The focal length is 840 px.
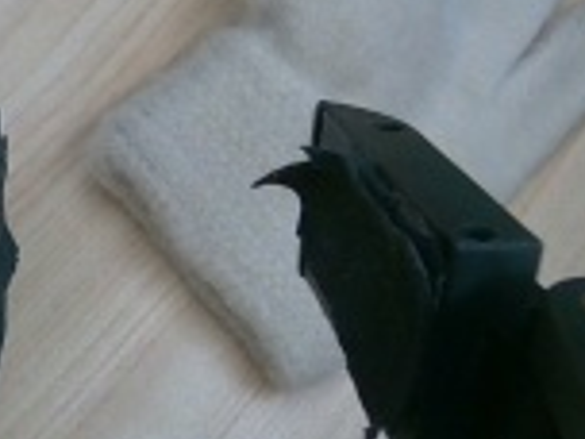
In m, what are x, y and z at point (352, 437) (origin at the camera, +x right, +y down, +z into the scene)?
(0.012, 0.050, 0.202)

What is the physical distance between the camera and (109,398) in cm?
17.8

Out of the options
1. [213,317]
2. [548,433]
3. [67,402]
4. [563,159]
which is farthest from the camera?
[563,159]

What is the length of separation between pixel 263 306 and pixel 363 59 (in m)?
0.062

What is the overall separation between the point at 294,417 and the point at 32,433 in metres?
0.060

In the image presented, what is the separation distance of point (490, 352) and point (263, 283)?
103 millimetres

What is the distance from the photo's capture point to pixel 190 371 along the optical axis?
0.617ft

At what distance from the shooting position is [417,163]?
9.7 cm

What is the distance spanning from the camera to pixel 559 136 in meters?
0.257

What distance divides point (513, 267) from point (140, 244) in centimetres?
12.2

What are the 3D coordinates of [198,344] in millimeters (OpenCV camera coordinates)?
(-22, 28, 191)

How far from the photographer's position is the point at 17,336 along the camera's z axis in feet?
0.565

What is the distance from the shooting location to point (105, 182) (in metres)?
0.184

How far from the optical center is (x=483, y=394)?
0.286 ft

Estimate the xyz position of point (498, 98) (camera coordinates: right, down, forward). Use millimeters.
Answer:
(55, -34, 252)

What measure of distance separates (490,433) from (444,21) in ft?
0.524

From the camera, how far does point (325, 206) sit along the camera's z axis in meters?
0.107

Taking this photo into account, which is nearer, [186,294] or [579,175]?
[186,294]

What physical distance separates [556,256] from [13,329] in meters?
0.147

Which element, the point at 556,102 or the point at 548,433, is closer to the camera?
the point at 548,433

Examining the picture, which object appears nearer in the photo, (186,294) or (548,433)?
(548,433)

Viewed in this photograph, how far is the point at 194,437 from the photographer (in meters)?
0.185

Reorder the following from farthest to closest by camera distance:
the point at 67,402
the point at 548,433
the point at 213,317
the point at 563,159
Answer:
the point at 563,159 → the point at 213,317 → the point at 67,402 → the point at 548,433
